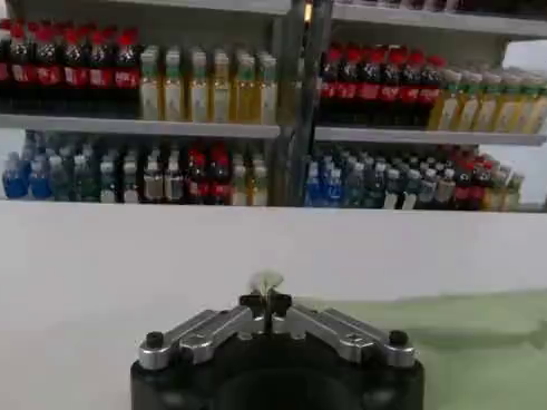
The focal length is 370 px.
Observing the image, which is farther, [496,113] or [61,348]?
[496,113]

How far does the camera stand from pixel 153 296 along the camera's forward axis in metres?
0.322

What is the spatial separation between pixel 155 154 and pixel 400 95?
852mm

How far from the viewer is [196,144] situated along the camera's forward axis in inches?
51.79

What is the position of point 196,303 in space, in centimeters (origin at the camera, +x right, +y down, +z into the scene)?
(-6.9, 8.8, 32.2)

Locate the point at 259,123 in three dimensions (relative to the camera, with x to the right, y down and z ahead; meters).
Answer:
(-0.049, -0.263, 1.189)

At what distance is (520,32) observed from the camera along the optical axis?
4.131ft

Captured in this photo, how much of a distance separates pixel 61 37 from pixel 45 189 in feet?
1.506

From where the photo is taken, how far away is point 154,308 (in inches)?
12.25

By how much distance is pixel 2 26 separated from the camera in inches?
39.81

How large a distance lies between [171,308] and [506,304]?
32.4cm

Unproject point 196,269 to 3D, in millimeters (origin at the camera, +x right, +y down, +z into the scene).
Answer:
(-78, 65, 367)

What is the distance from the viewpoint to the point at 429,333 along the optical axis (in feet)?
1.069

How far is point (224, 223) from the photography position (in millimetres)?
456

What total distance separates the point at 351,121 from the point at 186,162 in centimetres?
57.5

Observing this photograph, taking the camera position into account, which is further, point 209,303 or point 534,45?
point 534,45

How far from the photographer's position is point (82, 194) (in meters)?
1.143

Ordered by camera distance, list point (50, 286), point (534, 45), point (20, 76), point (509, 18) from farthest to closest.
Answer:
point (534, 45) > point (509, 18) > point (20, 76) > point (50, 286)

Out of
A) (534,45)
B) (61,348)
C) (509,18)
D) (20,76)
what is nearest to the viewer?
(61,348)

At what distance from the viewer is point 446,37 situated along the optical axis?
4.992 ft

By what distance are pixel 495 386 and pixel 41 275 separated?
1.285 ft

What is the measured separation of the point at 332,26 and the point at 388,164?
0.545 m

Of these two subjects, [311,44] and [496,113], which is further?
[496,113]
